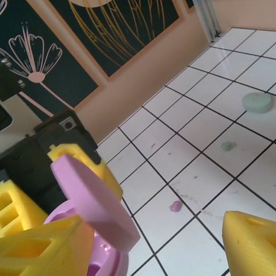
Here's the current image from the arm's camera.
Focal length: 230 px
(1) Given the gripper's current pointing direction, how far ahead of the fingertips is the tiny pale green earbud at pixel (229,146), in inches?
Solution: 13.6 in in the pointing direction.
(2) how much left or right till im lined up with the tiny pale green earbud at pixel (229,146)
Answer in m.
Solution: Estimate: 0.154 m to the right.
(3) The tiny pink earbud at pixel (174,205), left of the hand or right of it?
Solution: From what I can see, right.
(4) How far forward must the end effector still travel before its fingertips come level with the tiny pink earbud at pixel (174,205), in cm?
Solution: 26.5 cm along the approach axis.
